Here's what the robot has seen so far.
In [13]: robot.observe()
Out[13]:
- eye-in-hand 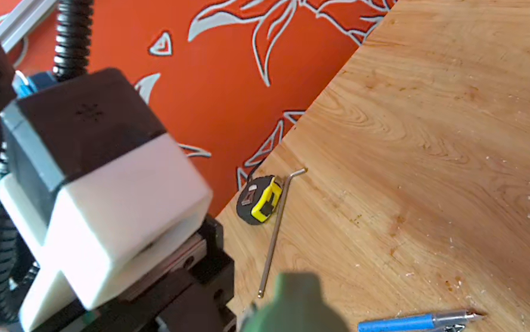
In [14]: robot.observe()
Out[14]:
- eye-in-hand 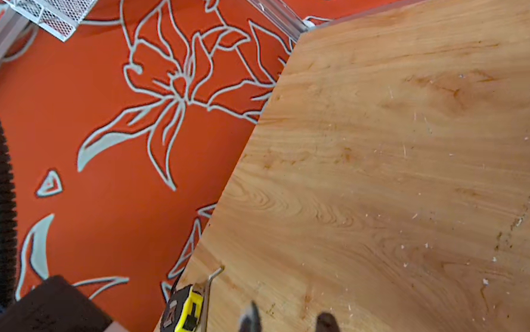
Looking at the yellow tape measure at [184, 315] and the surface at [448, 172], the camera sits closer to the surface at [448, 172].
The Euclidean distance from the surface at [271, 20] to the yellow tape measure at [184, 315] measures 56 cm.
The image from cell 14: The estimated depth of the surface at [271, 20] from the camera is 84 cm.
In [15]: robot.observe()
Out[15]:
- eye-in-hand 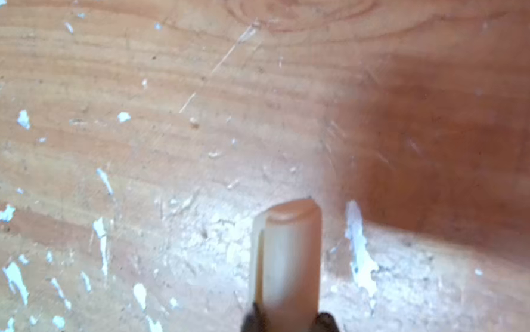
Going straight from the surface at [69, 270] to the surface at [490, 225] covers 16 cm.
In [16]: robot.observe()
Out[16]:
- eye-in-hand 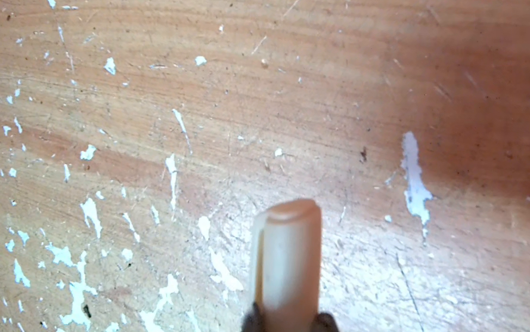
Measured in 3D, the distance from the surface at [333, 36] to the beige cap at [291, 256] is 8 cm.
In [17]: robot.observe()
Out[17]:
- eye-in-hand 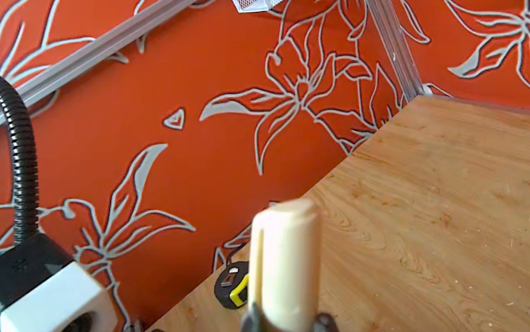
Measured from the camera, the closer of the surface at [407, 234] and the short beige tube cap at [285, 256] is the short beige tube cap at [285, 256].
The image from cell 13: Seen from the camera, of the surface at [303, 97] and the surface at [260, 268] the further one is the surface at [303, 97].
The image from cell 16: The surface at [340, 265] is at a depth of 15 cm.
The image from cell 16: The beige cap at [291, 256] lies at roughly 9 cm from the camera.
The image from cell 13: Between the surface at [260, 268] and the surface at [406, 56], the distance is 38 cm.
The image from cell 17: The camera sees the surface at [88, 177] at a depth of 71 cm.
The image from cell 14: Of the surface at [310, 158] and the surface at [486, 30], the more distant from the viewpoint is the surface at [310, 158].
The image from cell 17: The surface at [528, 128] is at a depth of 62 cm.
